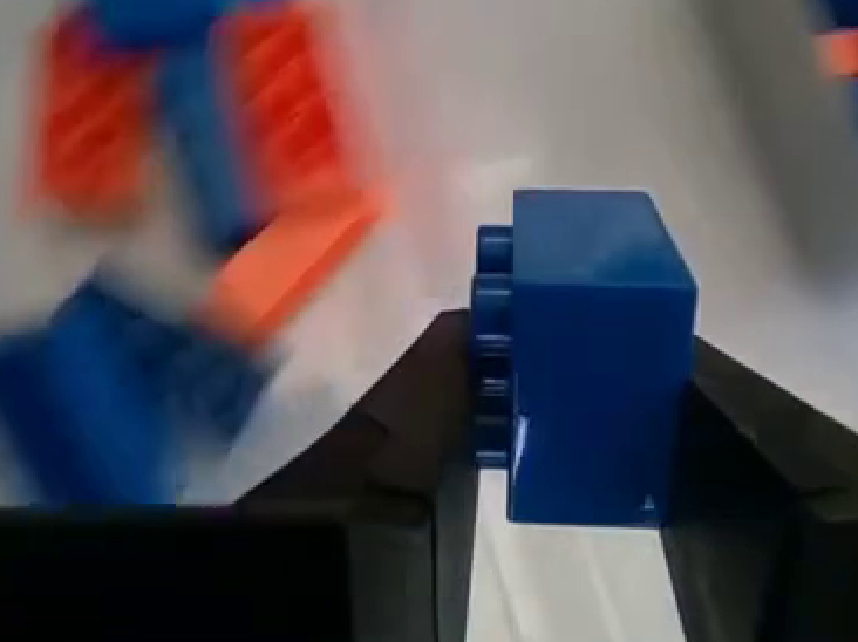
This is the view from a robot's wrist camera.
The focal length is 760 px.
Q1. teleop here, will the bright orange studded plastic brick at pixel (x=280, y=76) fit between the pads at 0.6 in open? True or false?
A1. False.

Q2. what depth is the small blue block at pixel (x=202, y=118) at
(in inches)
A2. 9.3

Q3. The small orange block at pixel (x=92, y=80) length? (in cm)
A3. 5.6

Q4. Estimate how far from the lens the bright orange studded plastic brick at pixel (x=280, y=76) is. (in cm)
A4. 23.9

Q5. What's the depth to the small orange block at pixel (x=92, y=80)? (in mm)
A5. 242

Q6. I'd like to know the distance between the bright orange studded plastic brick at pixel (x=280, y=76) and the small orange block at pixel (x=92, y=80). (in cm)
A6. 6.1

